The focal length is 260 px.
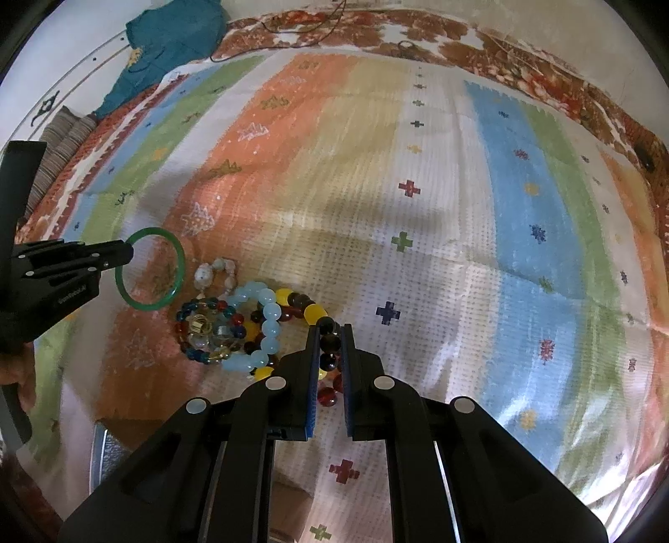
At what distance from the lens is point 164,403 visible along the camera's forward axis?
0.15 m

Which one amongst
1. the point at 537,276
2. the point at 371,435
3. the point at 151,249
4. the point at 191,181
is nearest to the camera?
the point at 371,435

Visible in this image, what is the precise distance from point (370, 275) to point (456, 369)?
0.301ft

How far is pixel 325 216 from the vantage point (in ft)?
0.68

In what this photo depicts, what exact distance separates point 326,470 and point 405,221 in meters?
0.20

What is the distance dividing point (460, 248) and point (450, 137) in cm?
15.2

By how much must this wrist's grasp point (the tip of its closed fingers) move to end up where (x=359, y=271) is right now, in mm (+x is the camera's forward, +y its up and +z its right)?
(57, 38, 17)

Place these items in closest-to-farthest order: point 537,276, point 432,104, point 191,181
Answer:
point 537,276, point 191,181, point 432,104

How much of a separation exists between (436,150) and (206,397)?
31.1cm

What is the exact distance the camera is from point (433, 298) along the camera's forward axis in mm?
174

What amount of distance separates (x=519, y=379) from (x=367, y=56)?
0.54m

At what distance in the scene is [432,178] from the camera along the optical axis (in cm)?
21.8

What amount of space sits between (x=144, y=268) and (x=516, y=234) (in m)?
0.35

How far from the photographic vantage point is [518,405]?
5.43 inches

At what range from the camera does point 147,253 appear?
209 mm

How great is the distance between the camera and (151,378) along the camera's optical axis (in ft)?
0.53

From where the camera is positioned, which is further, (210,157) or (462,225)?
(210,157)

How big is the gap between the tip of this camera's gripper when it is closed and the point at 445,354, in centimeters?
8.3

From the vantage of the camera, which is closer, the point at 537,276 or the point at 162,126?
the point at 537,276

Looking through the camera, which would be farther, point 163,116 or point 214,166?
point 163,116

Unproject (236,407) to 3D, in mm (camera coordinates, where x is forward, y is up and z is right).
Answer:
(63, -39, -28)

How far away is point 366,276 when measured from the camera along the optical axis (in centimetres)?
18.5

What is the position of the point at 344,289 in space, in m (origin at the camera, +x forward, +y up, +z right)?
(0.183, -0.011, 0.007)

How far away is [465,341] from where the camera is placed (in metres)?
0.16

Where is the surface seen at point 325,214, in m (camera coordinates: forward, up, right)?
(0.208, 0.048, -0.007)

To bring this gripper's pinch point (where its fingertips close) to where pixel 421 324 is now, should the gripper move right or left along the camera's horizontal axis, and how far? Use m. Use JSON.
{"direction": "right", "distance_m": 0.059}

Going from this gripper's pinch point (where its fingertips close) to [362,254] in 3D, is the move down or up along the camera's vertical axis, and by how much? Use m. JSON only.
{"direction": "up", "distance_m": 0.051}
